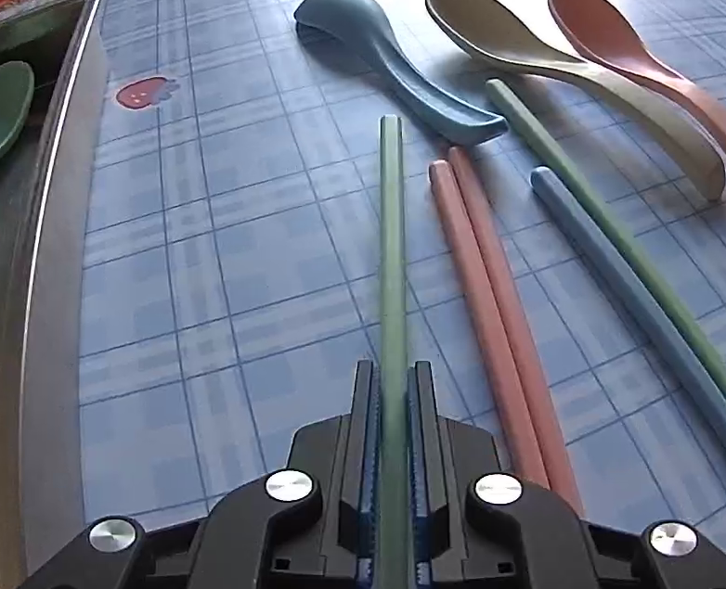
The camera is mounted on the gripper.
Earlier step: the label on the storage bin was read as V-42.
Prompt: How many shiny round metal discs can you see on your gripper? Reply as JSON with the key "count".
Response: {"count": 4}

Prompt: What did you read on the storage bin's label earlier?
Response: It read V-42.

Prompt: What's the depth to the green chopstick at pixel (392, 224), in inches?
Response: 6.6 in

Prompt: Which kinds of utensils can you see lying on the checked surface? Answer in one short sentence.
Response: I can see chopsticks and spoons.

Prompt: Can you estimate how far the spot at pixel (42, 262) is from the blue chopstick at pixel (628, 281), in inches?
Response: 6.2 in

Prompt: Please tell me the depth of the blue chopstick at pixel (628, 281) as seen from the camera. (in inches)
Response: 5.8 in

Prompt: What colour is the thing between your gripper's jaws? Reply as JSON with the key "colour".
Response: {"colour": "green"}

